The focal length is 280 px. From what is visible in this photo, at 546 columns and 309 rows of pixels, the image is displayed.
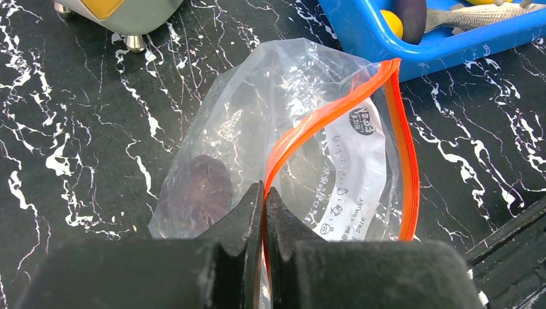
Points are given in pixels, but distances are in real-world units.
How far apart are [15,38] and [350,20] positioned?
46.8 centimetres

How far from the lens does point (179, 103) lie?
0.381 m

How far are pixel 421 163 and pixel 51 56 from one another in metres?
0.539

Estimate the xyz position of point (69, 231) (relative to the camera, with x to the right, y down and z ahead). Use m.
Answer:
(-0.235, 0.088, 0.325)

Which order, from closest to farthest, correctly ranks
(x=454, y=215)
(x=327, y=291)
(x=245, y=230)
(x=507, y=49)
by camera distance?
(x=327, y=291), (x=245, y=230), (x=454, y=215), (x=507, y=49)

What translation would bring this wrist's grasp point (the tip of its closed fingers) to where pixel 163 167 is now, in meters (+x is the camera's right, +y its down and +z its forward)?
(-0.131, -0.005, 0.205)

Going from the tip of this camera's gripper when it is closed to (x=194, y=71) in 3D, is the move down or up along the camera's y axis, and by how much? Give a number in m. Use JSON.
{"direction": "up", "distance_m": 0.142}

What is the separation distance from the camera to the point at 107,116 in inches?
14.56

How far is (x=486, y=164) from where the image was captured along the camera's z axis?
38.2 centimetres

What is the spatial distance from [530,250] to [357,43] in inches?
13.59

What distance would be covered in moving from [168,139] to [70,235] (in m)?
0.160

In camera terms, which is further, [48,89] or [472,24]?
[472,24]

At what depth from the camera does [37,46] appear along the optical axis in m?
0.394

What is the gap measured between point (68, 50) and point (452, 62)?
54.6cm

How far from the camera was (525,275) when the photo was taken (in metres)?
0.343

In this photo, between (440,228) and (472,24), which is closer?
(440,228)

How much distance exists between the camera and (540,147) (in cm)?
39.4

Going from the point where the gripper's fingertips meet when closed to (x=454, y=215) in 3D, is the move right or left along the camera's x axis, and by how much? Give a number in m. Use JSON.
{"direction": "right", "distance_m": 0.244}

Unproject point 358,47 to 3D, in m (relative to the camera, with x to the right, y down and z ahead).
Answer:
(0.114, -0.138, 0.349)

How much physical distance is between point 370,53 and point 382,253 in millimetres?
340

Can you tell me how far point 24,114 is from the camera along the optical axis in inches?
14.29

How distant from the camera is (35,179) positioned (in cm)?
34.0

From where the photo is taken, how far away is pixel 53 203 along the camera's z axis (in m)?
0.333

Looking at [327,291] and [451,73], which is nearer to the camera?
[327,291]

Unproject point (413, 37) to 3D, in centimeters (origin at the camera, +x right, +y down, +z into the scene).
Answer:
(20.3, -16.8, 38.6)

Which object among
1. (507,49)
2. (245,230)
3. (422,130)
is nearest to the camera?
(245,230)

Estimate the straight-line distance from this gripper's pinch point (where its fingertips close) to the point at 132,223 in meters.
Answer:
0.251
